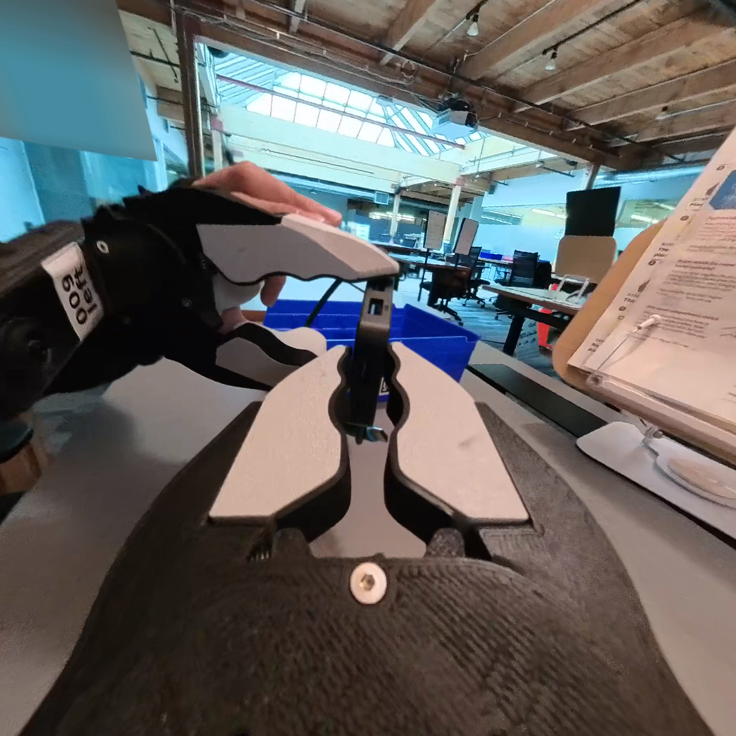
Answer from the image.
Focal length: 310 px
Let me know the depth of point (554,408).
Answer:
Point (554,408) sits about 51.0 cm away.
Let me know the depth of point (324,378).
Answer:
Point (324,378) sits about 10.5 cm away.
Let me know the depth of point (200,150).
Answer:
Point (200,150) sits about 423.1 cm away.
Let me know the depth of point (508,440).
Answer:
Point (508,440) sits about 8.2 cm away.
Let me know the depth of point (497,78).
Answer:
Point (497,78) sits about 474.6 cm away.
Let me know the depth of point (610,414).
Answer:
Point (610,414) sits about 51.5 cm away.
